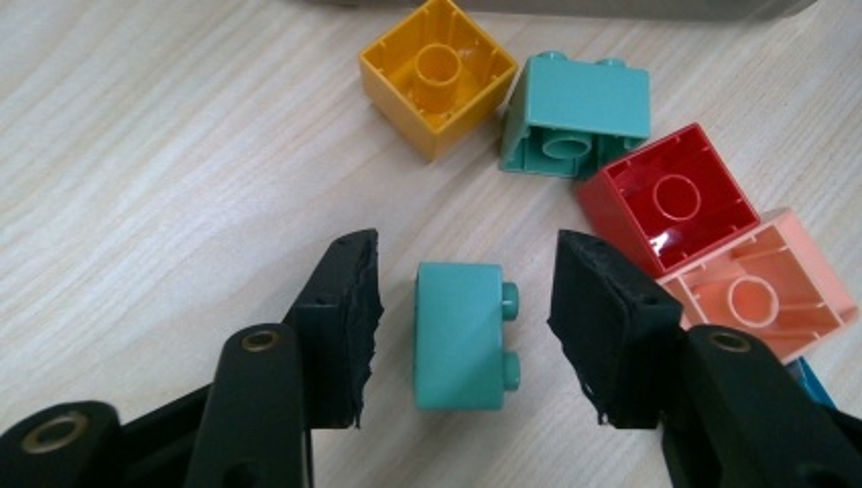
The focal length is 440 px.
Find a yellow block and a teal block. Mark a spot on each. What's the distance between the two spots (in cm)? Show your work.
Yellow block: pixel (438, 72), depth ≈ 12.8 cm
Teal block: pixel (460, 336), depth ≈ 11.1 cm
Difference in the image plane ≈ 7.3 cm
Depth difference = 12.8 - 11.1 = 1.7 cm
Distance = sqrt(difference in the image plane^2 + depth difference^2) = sqrt(7.3^2 + 1.7^2) = 7.5 cm
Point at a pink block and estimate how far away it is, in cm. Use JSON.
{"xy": [757, 295], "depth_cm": 11.4}
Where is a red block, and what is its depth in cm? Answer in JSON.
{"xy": [671, 200], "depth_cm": 12.1}
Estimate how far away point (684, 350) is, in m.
0.067
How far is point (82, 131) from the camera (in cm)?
13.5
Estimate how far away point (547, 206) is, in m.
0.137
